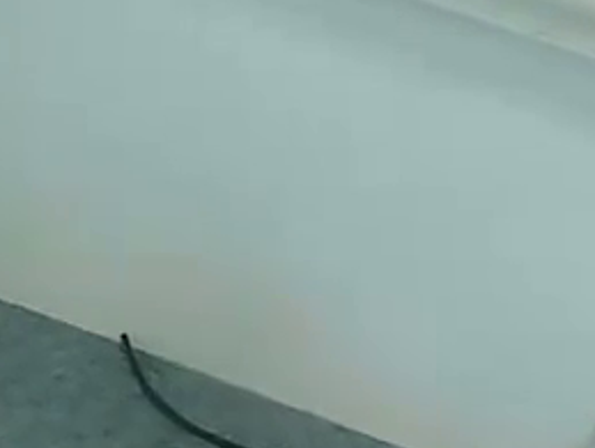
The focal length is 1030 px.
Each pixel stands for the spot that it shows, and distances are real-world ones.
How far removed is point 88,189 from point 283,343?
0.394 ft

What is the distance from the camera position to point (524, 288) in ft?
1.52

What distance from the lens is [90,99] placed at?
51.1 centimetres

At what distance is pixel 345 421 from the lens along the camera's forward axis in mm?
542

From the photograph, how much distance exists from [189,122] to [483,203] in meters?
0.14

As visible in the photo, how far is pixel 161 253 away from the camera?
1.762ft

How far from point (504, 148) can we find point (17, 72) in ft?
0.76

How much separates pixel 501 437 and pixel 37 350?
9.71 inches

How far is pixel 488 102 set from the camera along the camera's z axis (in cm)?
42.8

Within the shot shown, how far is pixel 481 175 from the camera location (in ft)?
1.46

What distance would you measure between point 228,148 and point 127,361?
146mm

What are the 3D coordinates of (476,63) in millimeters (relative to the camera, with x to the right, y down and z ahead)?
(72, -65, 422)

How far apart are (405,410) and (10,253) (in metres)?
0.22

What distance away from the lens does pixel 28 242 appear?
0.57m

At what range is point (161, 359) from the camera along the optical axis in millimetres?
572

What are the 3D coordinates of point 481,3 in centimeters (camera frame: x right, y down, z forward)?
(6.8, -8.2, 38.9)

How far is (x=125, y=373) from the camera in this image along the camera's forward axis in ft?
1.85

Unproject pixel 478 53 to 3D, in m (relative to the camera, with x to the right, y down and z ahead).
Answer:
(0.073, -0.069, 0.420)
